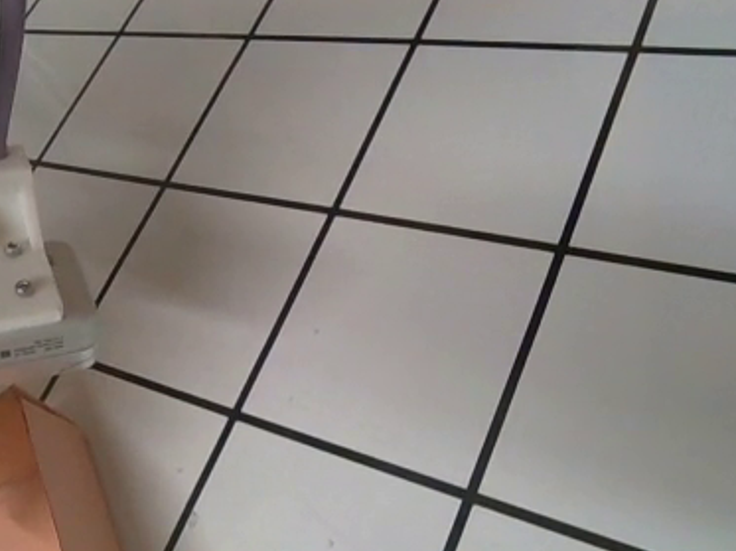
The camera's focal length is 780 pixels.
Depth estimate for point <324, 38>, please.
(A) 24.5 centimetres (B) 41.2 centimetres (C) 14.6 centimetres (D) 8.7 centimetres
B
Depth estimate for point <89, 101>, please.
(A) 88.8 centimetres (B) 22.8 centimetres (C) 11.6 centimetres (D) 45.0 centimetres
D
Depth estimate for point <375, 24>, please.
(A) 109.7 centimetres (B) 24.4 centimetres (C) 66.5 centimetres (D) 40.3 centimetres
D
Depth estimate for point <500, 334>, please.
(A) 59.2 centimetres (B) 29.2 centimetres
B
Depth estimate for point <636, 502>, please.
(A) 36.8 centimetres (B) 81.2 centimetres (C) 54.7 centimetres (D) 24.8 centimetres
D
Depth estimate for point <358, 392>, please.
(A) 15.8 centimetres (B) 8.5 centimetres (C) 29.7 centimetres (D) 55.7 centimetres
C
